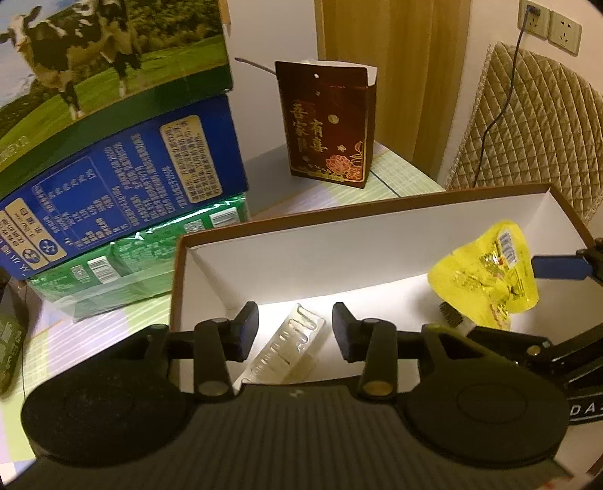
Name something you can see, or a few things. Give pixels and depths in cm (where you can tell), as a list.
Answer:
- blue box (124, 189): 18.5 cm
- clear plastic packet (290, 347)
- worktop (396, 170): 38.8 cm
- milk box (106, 64): 11.2 cm
- green pack (143, 264): 23.6 cm
- dark red carton (328, 124): 29.7 cm

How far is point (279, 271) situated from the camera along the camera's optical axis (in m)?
0.230

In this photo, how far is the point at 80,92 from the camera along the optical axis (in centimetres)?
11.6

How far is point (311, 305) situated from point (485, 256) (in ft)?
0.545

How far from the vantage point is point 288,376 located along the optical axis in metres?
0.192

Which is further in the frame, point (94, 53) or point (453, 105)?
point (453, 105)

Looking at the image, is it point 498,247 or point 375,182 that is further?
point 375,182

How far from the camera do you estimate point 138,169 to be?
7.01 inches

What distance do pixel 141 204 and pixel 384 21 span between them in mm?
487

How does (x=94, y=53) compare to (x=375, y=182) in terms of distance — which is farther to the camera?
(x=375, y=182)

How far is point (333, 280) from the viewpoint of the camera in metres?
0.254

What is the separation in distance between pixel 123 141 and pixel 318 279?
19.3cm

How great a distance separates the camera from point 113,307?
27.0 cm

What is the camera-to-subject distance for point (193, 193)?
21.3 centimetres

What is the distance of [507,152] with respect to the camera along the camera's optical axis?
0.542 metres

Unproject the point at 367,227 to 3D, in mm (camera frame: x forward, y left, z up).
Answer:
(202, -53, 9)

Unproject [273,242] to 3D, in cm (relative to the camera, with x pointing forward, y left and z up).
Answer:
(20.1, 1.6, -0.2)

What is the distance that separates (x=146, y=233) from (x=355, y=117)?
24.1cm
